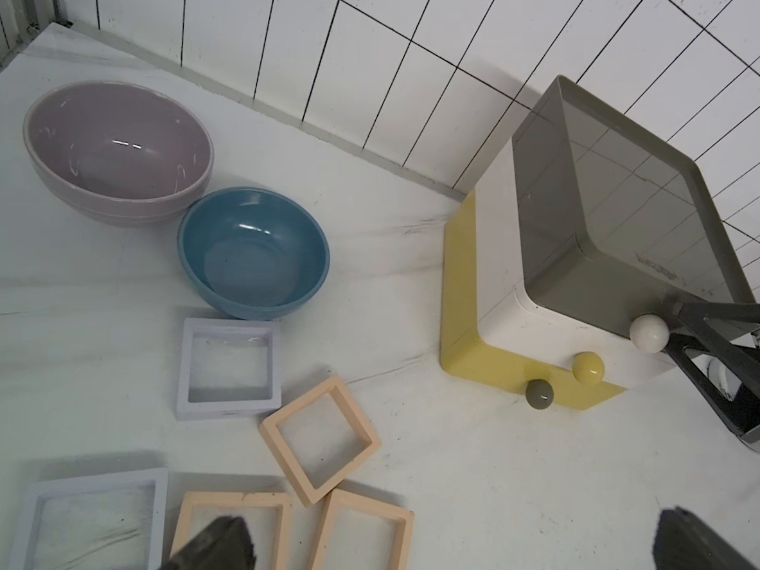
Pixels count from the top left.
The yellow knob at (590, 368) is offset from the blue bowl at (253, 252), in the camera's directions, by 0.303 metres right, 0.096 metres down and 0.014 metres back.
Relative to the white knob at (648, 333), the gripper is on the left.
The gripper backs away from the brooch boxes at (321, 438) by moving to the right.
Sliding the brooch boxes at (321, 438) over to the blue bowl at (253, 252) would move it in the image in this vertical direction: up.
